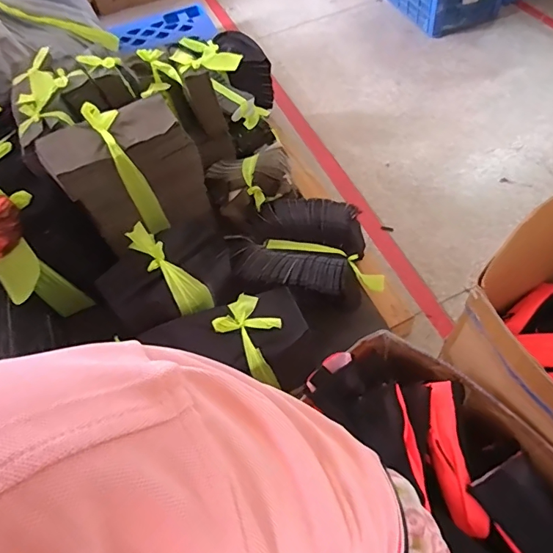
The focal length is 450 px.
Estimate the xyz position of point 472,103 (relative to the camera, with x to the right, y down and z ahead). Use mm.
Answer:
(931, -821, 2019)

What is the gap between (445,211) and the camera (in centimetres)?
166.4

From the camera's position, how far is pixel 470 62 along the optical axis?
7.294ft

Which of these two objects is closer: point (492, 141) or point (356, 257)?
point (356, 257)

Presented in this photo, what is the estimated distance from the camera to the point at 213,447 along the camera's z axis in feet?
0.484

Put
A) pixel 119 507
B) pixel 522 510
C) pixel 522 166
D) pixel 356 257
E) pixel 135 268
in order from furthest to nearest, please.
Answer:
pixel 522 166 > pixel 356 257 > pixel 135 268 > pixel 522 510 > pixel 119 507

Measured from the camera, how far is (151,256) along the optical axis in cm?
117.5

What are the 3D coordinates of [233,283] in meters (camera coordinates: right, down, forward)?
(-0.117, 0.017, 1.268)

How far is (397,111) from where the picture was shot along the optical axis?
2.024 meters

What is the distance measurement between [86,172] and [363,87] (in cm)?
153.7

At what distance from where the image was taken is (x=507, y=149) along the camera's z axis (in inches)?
71.09

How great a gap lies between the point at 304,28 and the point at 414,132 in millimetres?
1153

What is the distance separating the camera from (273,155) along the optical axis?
1.426 metres

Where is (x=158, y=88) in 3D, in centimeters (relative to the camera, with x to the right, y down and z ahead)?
(-35.3, -56.7, 134.5)

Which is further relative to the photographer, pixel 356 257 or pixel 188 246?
pixel 356 257

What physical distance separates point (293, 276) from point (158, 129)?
51.3cm

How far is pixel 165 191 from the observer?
128.3 centimetres

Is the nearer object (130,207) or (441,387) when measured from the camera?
(441,387)

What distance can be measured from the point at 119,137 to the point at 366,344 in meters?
0.786

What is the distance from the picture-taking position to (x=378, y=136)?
1913 mm

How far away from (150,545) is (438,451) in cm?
72.2

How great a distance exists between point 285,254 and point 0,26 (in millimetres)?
1368

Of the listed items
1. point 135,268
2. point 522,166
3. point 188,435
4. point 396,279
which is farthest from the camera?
point 522,166
